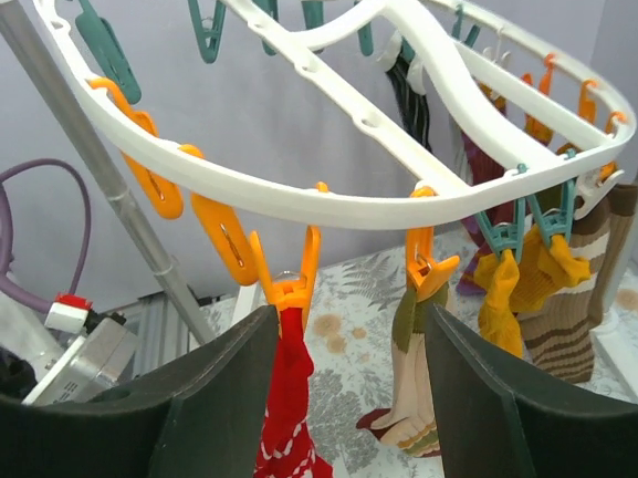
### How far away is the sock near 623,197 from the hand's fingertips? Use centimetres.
31.9 cm

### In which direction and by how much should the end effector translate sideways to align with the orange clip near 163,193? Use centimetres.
left 9.4 cm

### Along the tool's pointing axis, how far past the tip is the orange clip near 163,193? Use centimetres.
8.1 cm

